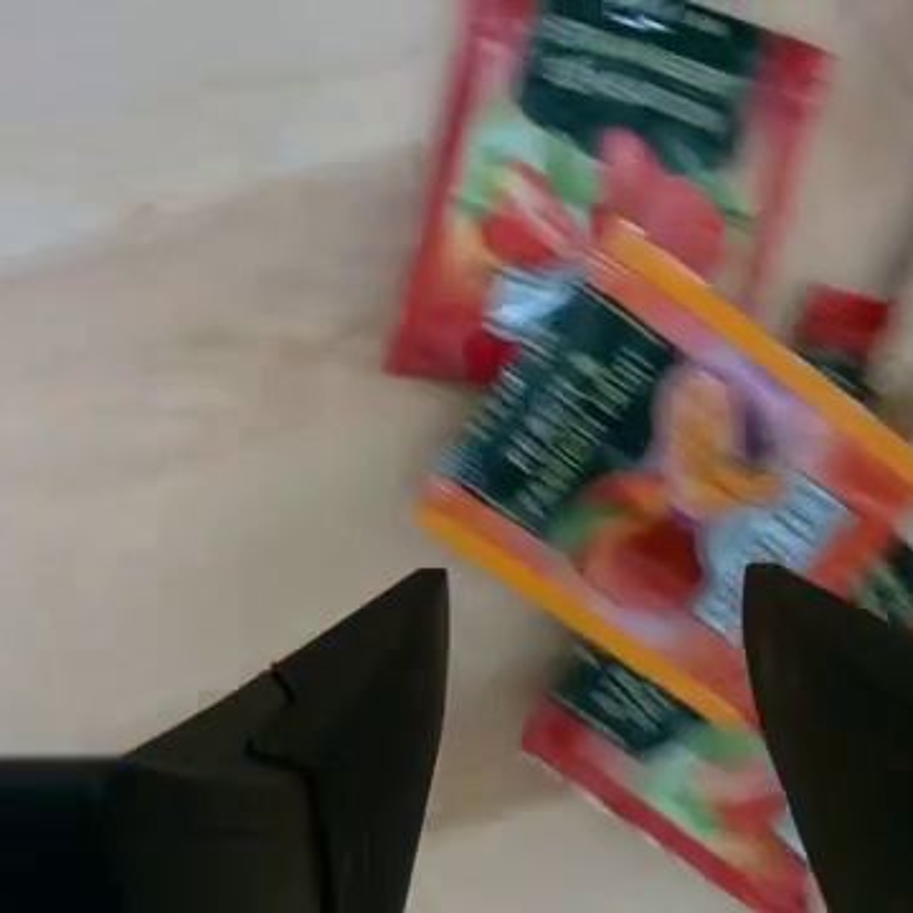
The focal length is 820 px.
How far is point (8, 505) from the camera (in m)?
0.146
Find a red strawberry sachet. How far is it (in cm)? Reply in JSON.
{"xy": [627, 112], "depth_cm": 14.6}
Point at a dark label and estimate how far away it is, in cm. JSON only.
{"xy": [642, 64], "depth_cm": 14.5}
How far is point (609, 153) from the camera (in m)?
0.147
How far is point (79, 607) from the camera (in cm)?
15.1
